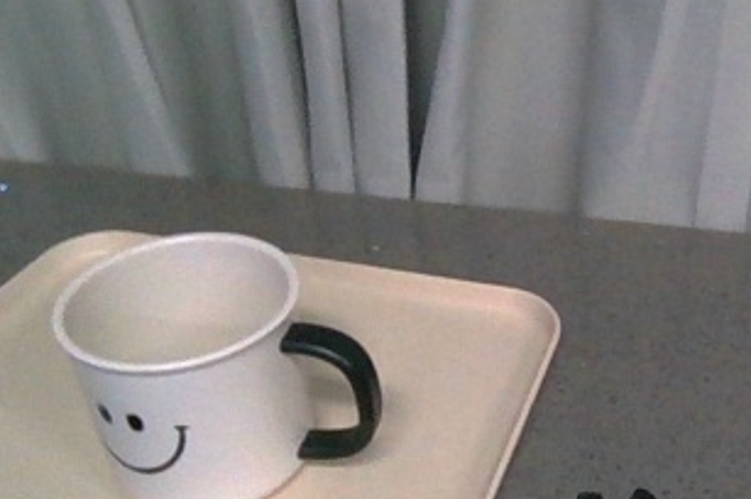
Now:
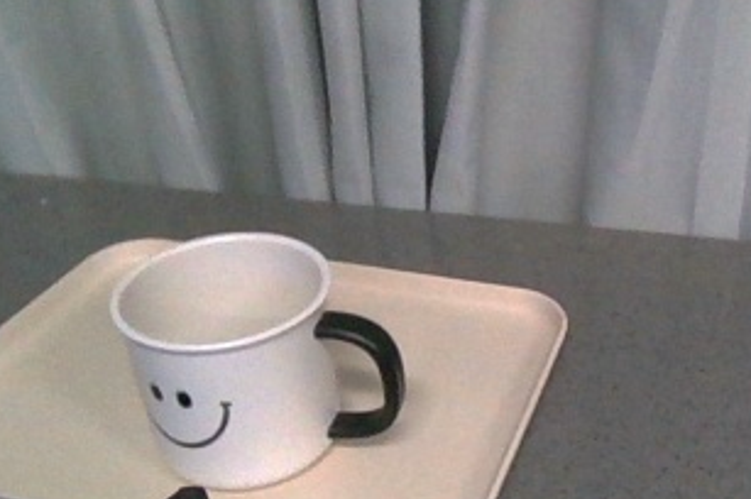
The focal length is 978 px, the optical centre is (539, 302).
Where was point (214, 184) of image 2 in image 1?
[184, 168]
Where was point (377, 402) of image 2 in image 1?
[352, 420]
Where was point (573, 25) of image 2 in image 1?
[568, 2]
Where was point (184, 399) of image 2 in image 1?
[135, 423]
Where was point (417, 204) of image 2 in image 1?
[400, 190]
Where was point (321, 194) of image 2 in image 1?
[299, 180]
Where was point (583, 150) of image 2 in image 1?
[578, 136]
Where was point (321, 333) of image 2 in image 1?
[287, 348]
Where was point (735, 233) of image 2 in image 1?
[741, 224]
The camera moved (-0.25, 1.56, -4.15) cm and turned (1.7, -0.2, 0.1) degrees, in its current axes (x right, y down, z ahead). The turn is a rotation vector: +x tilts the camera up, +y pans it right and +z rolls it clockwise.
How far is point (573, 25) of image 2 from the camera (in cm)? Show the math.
Same point in image 1: (568, 2)
Lens distortion: small
Without the rotation = (568, 2) rotated by (-1.7, 0.2, -0.1) degrees = (571, 33)
Parallax in y = 33 - 25 = 8 px, too small to triangulate
Depth: about 60.4 cm
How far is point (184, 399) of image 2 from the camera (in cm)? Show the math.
Same point in image 1: (135, 423)
Lens distortion: small
Without the rotation = (135, 423) rotated by (-1.7, 0.2, -0.1) degrees = (138, 453)
Parallax in y = 453 - 399 = 54 px
Pixels from centre = 453 - 302 = 151 px
Depth = (focal length * move down - pixels from centre * move ahead) / parallax = (978 * 1.56 - 151 * (-4.15)) / 54 = (1525.68 - (-626.65)) / 54 = 2152.33 / 54 = 39.9 cm
